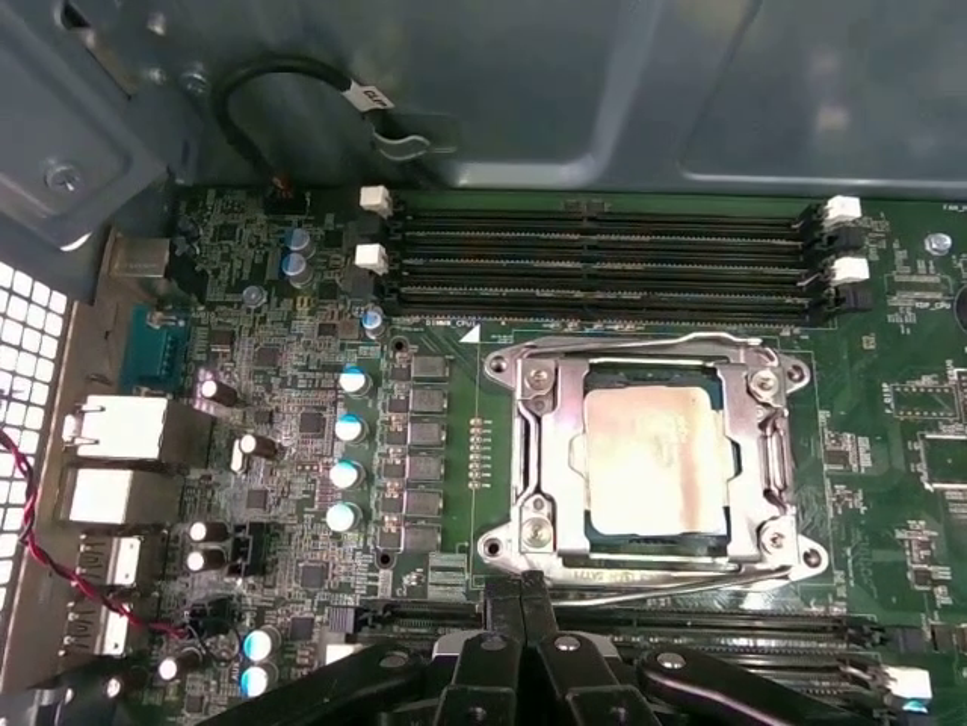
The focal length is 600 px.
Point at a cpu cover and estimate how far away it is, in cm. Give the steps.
Location: (562, 456)
Opposite edges: (511, 471), (792, 460)
Span in the image = √((792 − 511)² + (471 − 460)²) = 281 px
Real span ≈ 8.3 cm
Depth = focal length × real span ÷ span in the image = 600 × 8.3 ÷ 281 = 17.7 cm
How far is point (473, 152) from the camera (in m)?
0.19
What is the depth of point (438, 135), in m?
0.18
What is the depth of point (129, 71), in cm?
13.7
